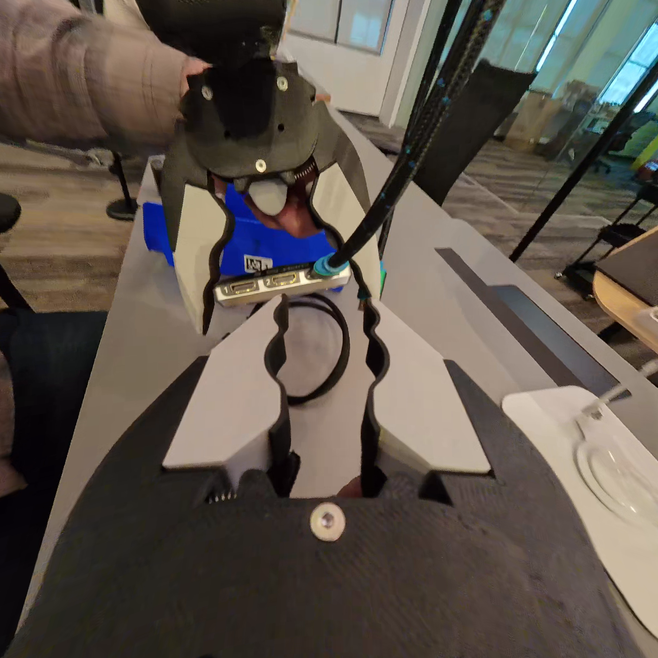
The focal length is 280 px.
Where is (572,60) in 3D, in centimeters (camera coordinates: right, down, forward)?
(382.9, -423.4, 446.8)

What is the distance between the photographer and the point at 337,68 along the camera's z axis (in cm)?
408.3

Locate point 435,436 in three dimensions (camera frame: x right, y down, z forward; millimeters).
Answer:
(26, 26, 69)

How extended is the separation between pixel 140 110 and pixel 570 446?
55.2 centimetres

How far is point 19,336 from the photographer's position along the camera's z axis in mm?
311

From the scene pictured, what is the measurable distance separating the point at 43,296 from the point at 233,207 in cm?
117.8

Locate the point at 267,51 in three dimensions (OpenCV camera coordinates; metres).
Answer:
(-0.026, -0.119, 0.121)

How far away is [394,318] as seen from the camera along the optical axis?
11.6 centimetres

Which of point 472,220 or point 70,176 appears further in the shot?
point 472,220

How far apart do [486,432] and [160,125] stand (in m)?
0.311

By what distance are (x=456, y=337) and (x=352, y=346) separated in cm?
17.2

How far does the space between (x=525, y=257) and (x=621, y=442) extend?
2.366 m

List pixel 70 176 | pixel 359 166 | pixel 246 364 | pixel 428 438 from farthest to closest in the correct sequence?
pixel 70 176 → pixel 359 166 → pixel 246 364 → pixel 428 438

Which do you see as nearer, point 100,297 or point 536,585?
point 536,585

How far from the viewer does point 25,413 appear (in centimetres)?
28.2

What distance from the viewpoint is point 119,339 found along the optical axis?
1.066ft

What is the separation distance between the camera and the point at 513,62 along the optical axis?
14.973 ft

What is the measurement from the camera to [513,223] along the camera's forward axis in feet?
8.937

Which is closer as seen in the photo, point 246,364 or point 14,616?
point 246,364

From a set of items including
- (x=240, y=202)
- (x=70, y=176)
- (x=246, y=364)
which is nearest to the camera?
(x=246, y=364)

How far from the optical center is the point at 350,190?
17.5cm

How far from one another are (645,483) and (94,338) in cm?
65.8

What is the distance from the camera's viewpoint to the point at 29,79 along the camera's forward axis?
216 millimetres
